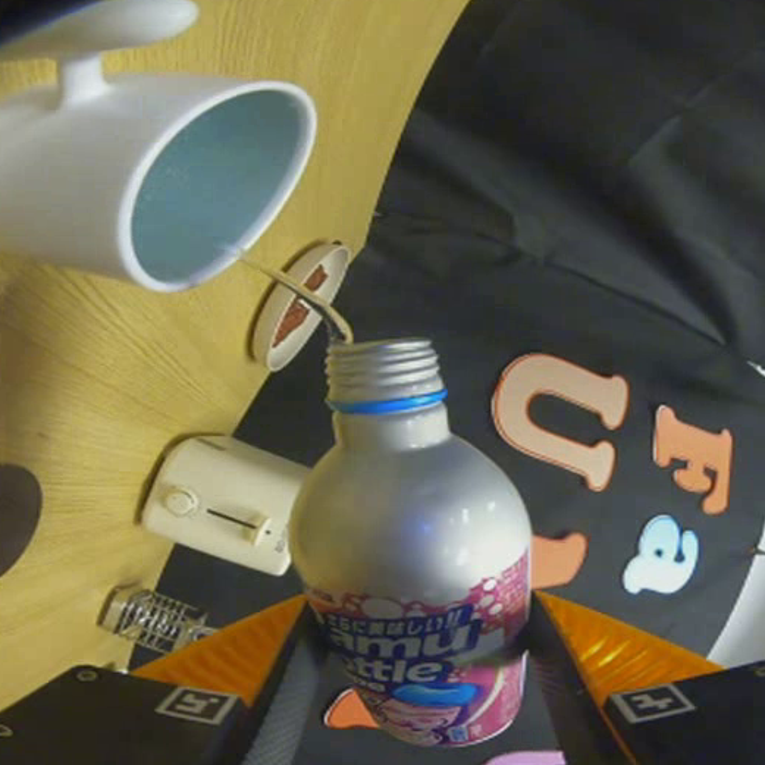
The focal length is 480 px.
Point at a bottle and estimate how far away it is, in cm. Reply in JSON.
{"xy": [410, 524], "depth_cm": 10.5}
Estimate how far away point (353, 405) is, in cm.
10.9
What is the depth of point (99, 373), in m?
0.260
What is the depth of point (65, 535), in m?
0.297
